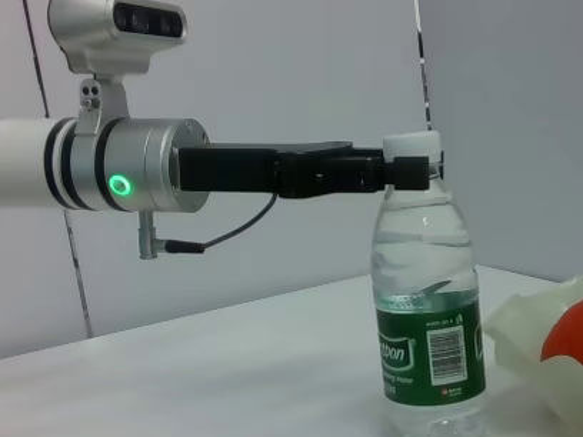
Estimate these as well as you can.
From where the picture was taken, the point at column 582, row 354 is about 49 cm away.
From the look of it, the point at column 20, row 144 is 53 cm from the camera.
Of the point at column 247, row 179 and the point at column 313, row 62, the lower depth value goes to the point at column 247, row 179.
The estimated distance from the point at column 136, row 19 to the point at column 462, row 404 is 28 cm.
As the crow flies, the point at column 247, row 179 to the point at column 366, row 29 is 51 cm.
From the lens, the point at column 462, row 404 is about 47 cm away.
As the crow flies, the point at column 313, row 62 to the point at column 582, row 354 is 53 cm.
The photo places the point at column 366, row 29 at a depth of 95 cm.
